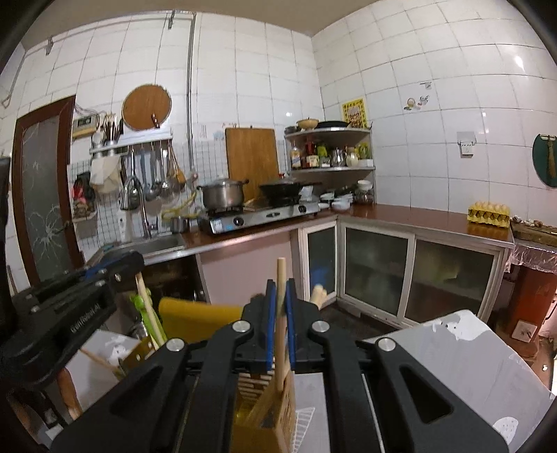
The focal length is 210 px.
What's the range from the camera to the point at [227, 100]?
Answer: about 55.8 in
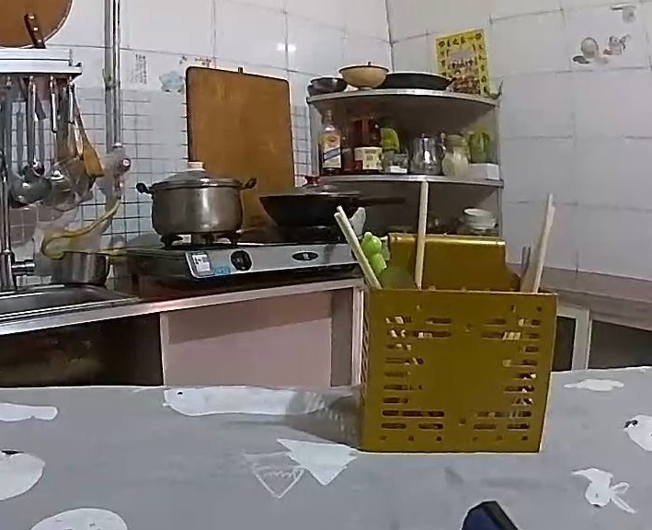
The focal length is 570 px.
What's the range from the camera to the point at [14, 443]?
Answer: about 15.4 in
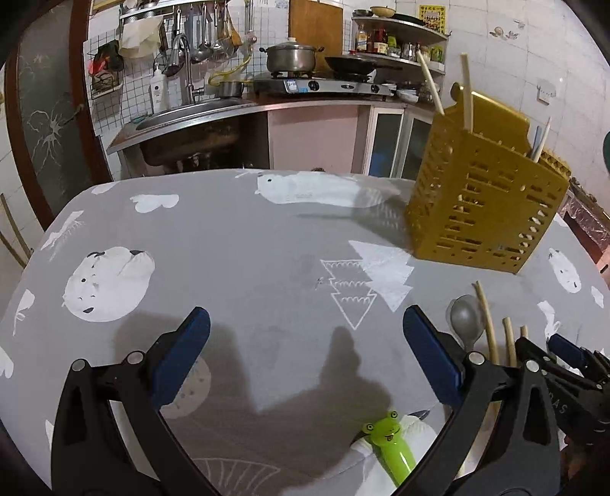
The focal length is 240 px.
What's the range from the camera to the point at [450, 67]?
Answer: about 45.3 in
